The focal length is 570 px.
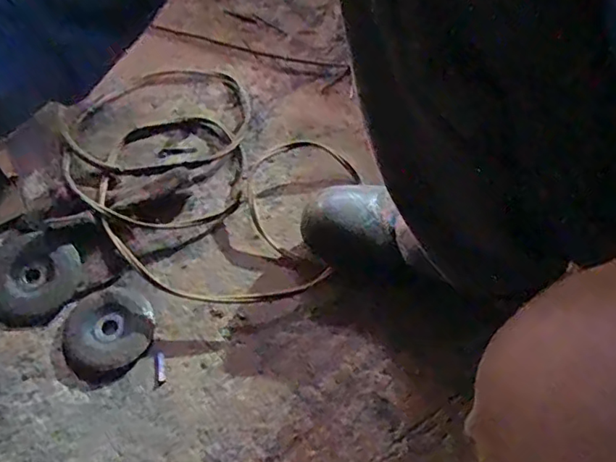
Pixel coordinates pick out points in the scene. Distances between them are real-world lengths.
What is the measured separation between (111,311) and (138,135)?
0.23 meters

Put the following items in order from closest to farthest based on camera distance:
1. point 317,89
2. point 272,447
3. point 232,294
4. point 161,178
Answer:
1. point 272,447
2. point 232,294
3. point 161,178
4. point 317,89

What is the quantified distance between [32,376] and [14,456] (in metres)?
0.07

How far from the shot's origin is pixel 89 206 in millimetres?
610

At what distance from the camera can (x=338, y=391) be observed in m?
0.54

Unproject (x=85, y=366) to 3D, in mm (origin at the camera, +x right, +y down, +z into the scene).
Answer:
(-212, 129, 543)

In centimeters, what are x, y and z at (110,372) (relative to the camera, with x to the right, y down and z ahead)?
(-18.7, 13.4, 54.0)

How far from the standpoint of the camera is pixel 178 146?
684 millimetres

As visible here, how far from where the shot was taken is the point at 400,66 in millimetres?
337

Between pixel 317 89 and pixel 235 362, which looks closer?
pixel 235 362

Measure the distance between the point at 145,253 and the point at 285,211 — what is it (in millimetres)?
159

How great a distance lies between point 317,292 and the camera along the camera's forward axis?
1.909 ft

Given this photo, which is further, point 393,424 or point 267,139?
point 267,139

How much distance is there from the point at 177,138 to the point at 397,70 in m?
0.41

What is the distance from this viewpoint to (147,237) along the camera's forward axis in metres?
0.62

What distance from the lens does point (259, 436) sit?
1.706ft

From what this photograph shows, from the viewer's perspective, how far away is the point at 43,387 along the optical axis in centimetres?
53.2

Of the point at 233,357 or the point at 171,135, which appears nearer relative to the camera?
the point at 233,357

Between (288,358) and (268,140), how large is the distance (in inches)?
10.76

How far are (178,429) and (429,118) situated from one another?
0.36 m

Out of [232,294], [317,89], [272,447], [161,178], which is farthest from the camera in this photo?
[317,89]

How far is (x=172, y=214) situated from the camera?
0.63 m

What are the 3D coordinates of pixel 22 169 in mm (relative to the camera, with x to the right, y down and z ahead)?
(-323, -69, 645)
